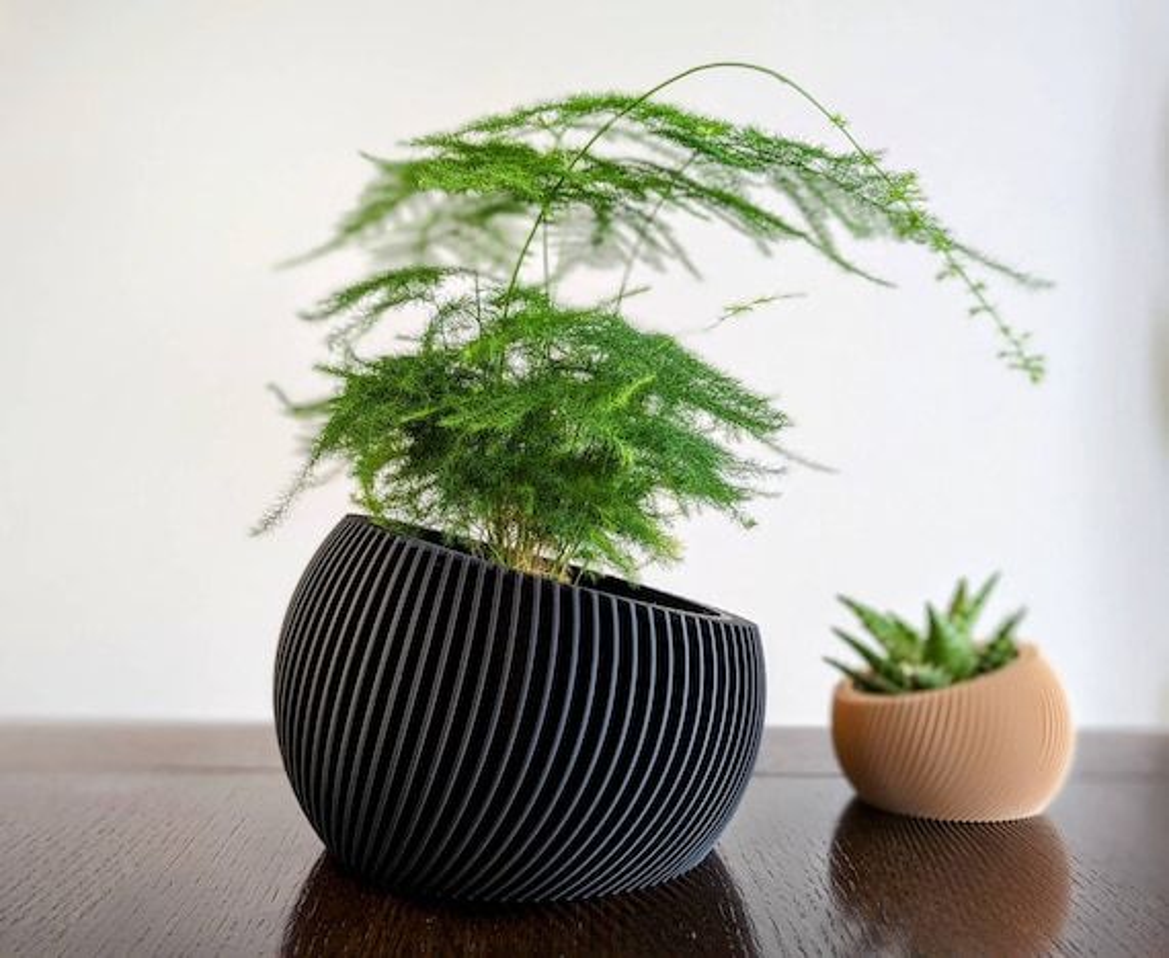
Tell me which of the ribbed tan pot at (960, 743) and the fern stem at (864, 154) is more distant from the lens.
ribbed tan pot
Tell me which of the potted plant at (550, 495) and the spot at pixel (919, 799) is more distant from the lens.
spot at pixel (919, 799)
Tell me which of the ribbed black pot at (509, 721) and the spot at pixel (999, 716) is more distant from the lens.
spot at pixel (999, 716)
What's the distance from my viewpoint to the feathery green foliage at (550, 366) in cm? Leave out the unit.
56.8
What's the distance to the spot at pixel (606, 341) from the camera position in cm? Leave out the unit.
55.4
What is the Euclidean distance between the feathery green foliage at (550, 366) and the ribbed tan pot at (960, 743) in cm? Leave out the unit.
24.2
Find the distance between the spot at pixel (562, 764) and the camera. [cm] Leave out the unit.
52.5
